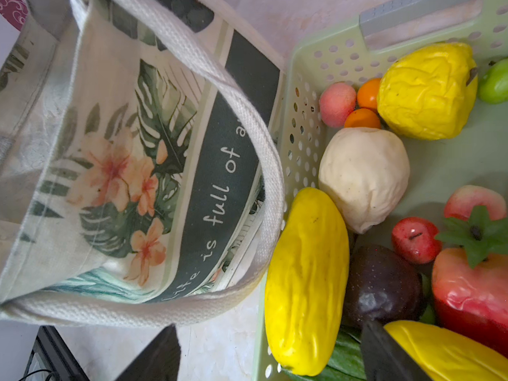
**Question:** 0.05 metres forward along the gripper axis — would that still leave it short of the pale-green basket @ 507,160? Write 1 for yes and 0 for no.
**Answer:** 1

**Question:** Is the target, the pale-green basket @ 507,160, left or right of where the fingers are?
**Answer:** Hmm, right.

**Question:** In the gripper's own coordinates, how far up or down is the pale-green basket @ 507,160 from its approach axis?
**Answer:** Should be 0.019 metres up.

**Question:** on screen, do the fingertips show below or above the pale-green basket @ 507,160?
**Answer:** In the image, the fingertips are below the pale-green basket @ 507,160.

